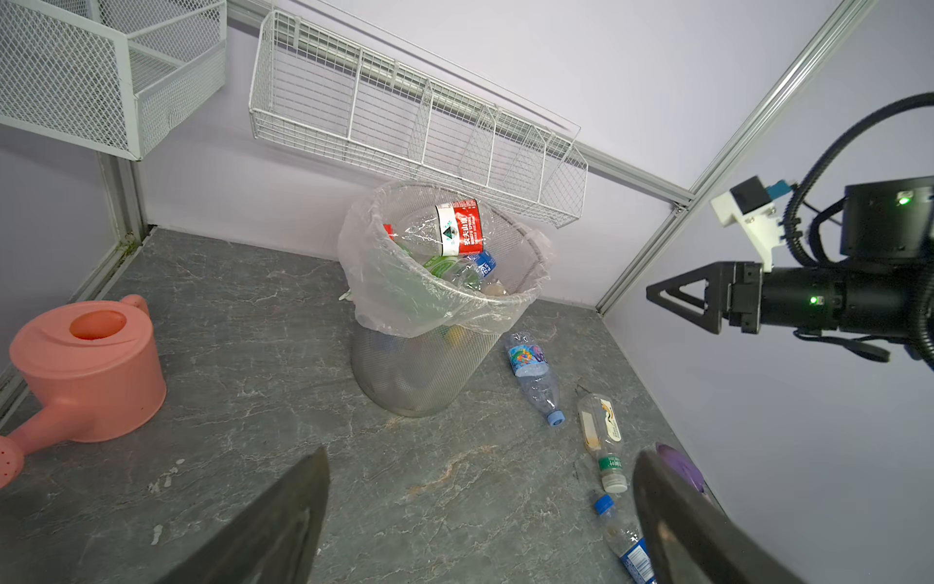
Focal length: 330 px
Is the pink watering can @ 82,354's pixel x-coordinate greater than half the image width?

No

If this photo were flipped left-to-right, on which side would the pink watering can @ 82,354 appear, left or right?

Right

